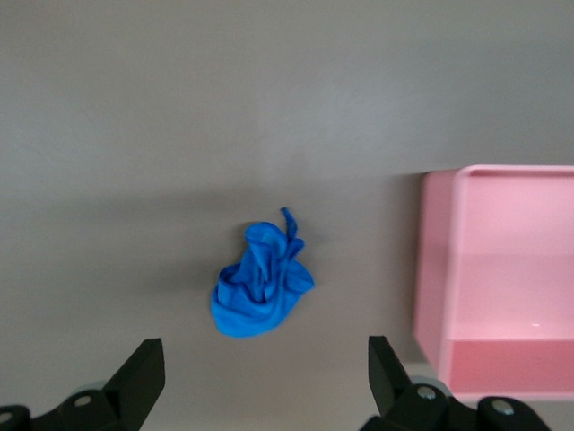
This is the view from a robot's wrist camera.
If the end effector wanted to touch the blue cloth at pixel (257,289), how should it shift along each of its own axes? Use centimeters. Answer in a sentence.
You'd move 2.2cm left, 4.8cm down and 22.4cm forward.
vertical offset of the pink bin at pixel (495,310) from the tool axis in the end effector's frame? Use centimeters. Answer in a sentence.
The gripper should go 9.1cm down.
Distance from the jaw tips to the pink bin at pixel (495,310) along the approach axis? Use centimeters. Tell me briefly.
About 26.4cm, forward only.
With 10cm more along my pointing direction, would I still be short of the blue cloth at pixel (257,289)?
Yes.
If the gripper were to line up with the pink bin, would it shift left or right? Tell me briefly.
Right, no doubt.
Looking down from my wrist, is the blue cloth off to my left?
Yes.
